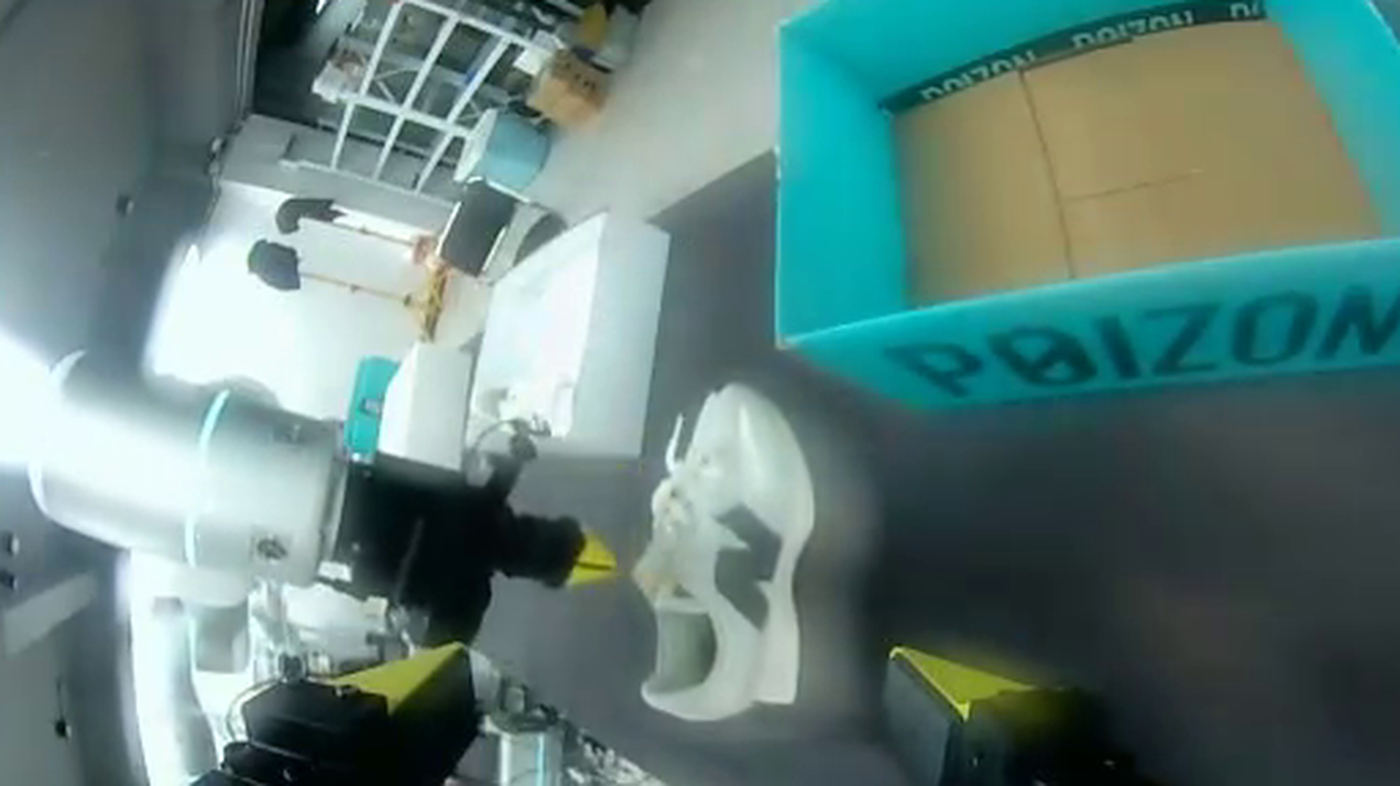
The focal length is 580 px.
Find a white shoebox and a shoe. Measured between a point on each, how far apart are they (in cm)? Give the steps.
White shoebox: at (585, 347), depth: about 62.8 cm
Shoe: at (732, 511), depth: about 45.2 cm
Gap across the image: about 21.9 cm
Depth gap = 62.8 - 45.2 = 17.6 cm
Straight-line distance = sqrt(gap across the image^2 + depth gap^2) = sqrt(21.9^2 + 17.6^2) = 28.1 cm
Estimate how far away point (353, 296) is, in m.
4.068
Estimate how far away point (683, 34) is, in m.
2.407
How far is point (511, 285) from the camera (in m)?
0.892
